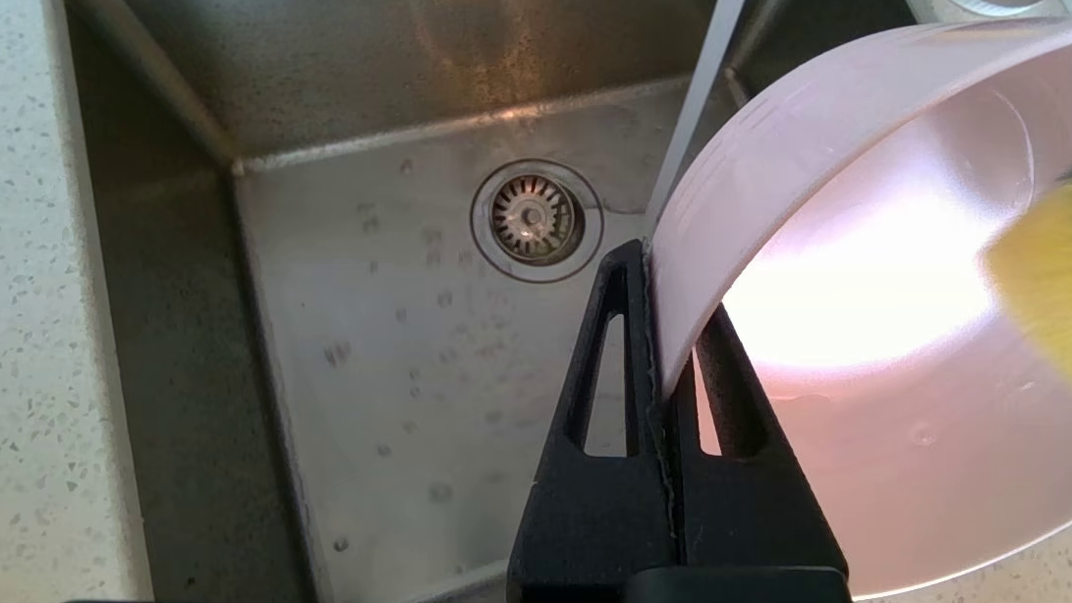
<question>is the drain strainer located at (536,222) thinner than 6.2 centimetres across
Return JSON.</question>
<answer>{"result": false}</answer>
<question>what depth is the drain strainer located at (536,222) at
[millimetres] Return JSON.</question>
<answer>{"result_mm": 569}</answer>
